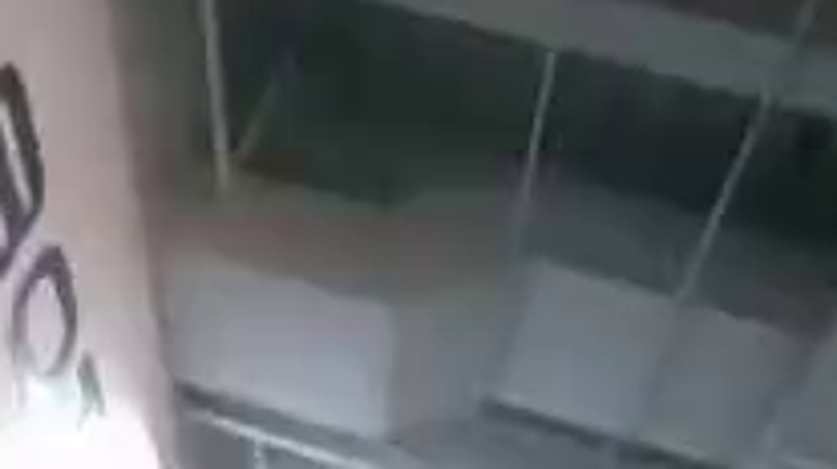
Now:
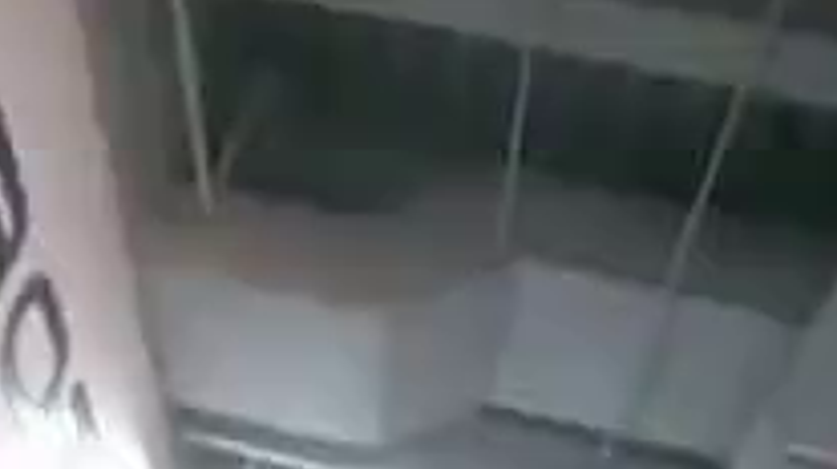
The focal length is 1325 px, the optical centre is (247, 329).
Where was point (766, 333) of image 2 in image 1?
[776, 347]
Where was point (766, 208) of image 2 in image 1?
[782, 223]
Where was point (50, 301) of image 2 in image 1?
[63, 274]
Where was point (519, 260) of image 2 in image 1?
[532, 261]
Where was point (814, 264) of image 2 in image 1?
[829, 281]
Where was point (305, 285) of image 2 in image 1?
[317, 272]
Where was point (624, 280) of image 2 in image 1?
[637, 286]
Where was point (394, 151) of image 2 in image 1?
[414, 144]
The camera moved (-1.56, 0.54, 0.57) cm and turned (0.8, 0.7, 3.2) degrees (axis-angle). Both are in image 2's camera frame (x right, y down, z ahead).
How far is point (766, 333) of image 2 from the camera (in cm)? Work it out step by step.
Match in image 1: (776, 347)
Lens distortion: small
With the camera's turn undone = (776, 347) rotated by (-0.8, -0.7, -3.2) degrees = (758, 336)
Parallax in x = 758 - 766 = -8 px, too small to triangulate
Depth by eye: about 280.0 cm
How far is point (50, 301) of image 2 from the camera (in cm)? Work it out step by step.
Match in image 1: (63, 274)
Lens distortion: small
With the camera's turn undone = (63, 274) rotated by (-0.8, -0.7, -3.2) degrees = (44, 303)
Parallax in x = 44 - 50 = -6 px, too small to triangulate
Depth by eye: about 294.8 cm
